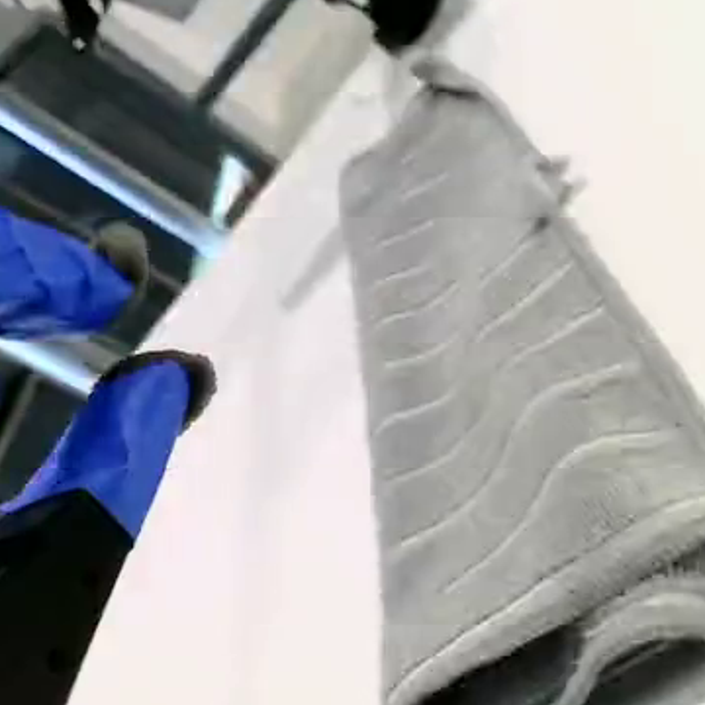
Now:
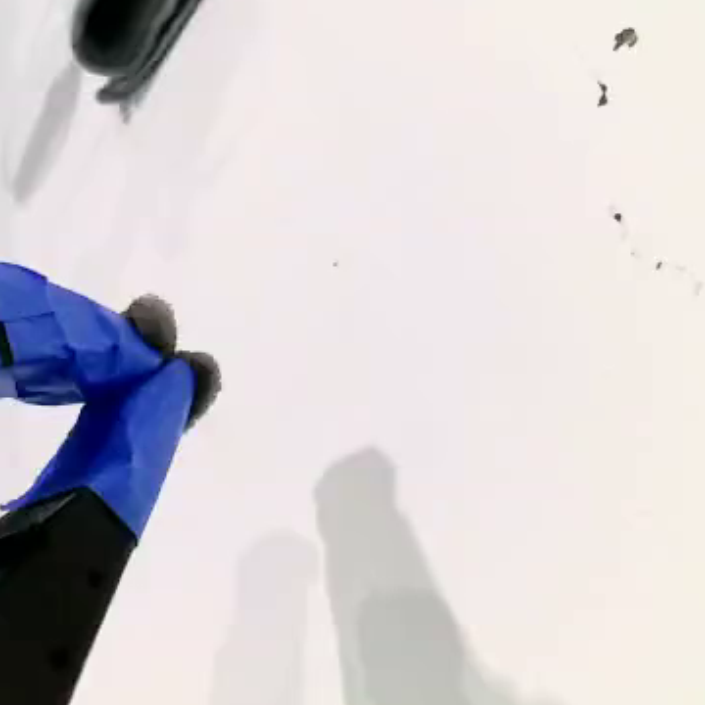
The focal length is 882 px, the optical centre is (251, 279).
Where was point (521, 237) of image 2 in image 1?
out of view
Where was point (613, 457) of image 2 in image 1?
out of view
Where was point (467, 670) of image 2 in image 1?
out of view
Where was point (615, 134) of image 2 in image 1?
out of view
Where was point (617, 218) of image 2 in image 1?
out of view
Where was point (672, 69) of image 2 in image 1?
out of view
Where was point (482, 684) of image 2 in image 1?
out of view
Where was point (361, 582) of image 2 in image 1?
out of view
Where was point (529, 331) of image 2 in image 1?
out of view
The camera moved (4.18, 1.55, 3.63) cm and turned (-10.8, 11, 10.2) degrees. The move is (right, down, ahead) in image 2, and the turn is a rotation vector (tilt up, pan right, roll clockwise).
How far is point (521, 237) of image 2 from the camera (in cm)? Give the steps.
In image 1: out of view, so can't triangulate
Depth by eye ~ 11.9 cm
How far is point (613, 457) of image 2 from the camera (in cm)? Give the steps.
In image 1: out of view, so can't triangulate
Depth by eye ~ 9.9 cm
